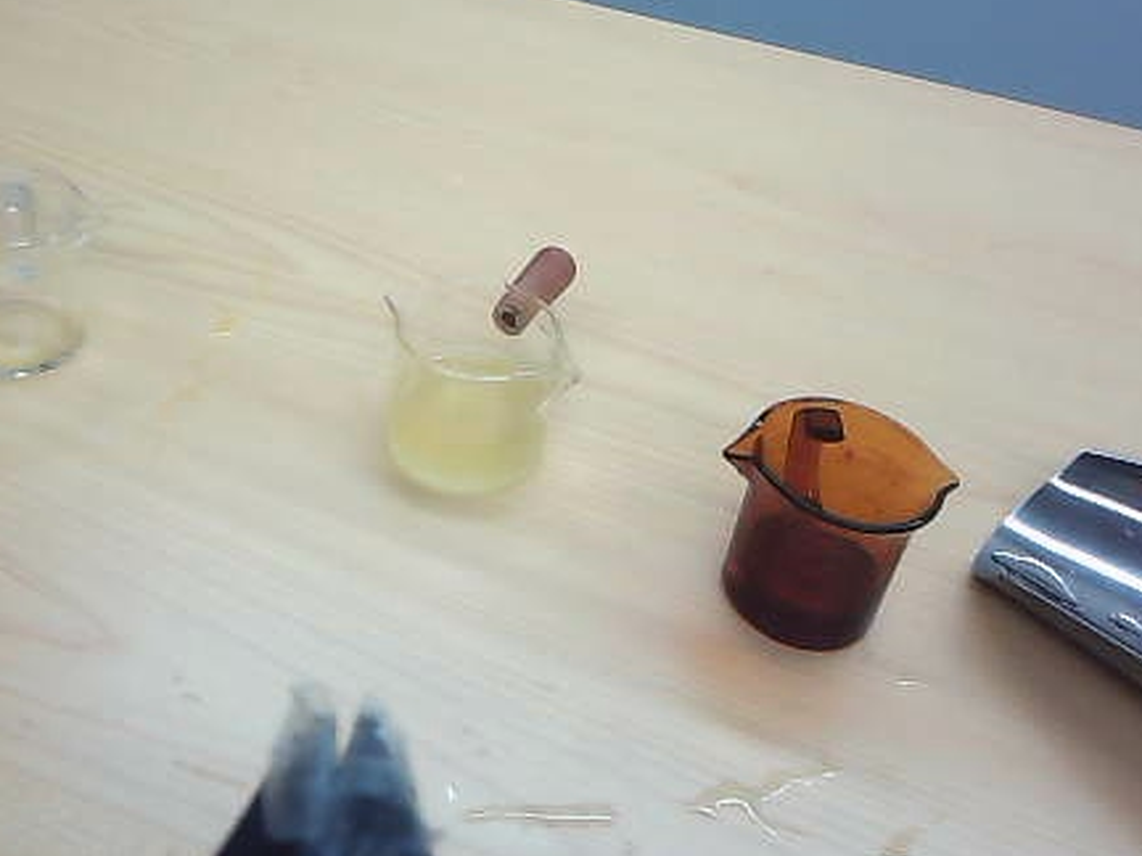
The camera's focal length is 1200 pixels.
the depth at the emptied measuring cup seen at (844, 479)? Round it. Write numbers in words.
Thirty-eight centimetres
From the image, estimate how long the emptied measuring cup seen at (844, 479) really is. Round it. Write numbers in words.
Eight centimetres
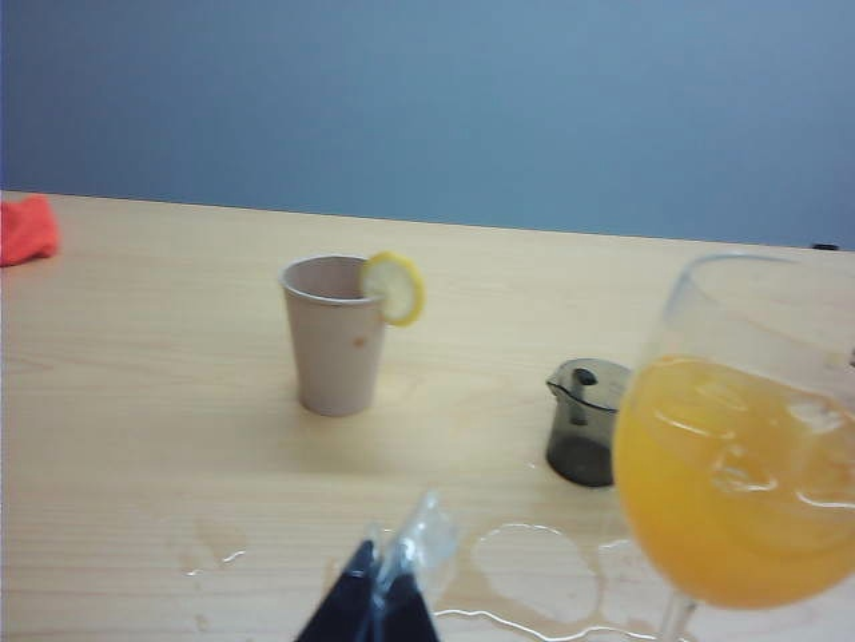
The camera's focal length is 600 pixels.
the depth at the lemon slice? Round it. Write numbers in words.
Thirty-seven centimetres
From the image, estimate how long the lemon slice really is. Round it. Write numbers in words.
Five centimetres
